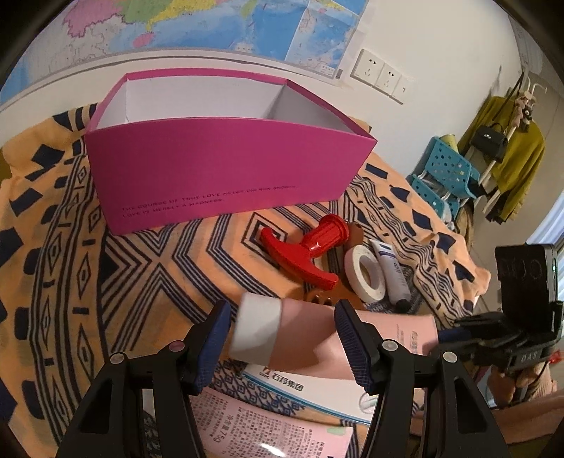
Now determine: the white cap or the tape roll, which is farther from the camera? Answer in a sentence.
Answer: Comparing the tape roll and the white cap, the more distant object is the tape roll.
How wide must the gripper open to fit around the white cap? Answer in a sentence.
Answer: To fit around the white cap, the fingers should spread 2.4 cm.
